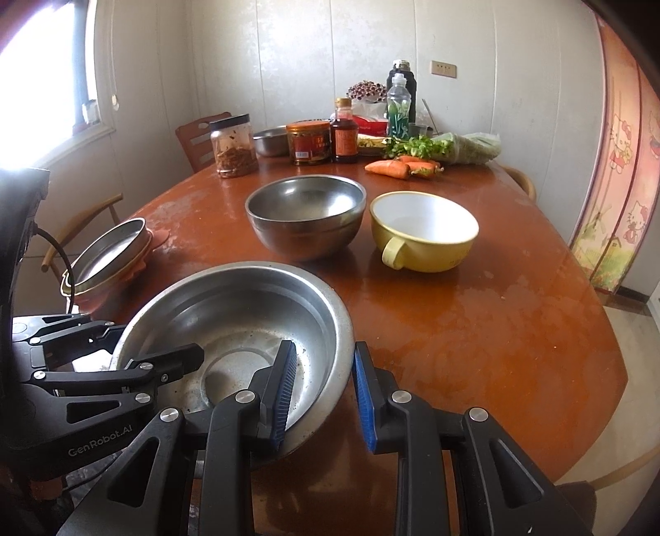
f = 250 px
For this image, determine the depth of the spot at (x=484, y=96).
Options: 0.47 m | 0.78 m
=> 0.78 m
How far is the spot at (x=246, y=270) away from the spot at (x=439, y=370)?
Options: 0.15 m | 0.09 m
=> 0.15 m
Is the spot at (x=114, y=335) in front of the spot at (x=439, y=370), as seen from the camera?
Options: Yes | No
=> Yes
What's the distance from my viewpoint to the spot at (x=471, y=322)?
Options: 0.19 m | 0.37 m
=> 0.19 m
Pick the nearer of the spot at (x=120, y=343) and the spot at (x=246, y=270).
Options: the spot at (x=246, y=270) | the spot at (x=120, y=343)
=> the spot at (x=120, y=343)
Tell me the distance from the viewpoint to the spot at (x=206, y=301).
Options: 0.09 m | 0.34 m | 0.17 m
=> 0.17 m
Please give distance of the spot at (x=471, y=322) from the spot at (x=206, y=301).
Options: 0.21 m | 0.32 m
=> 0.21 m
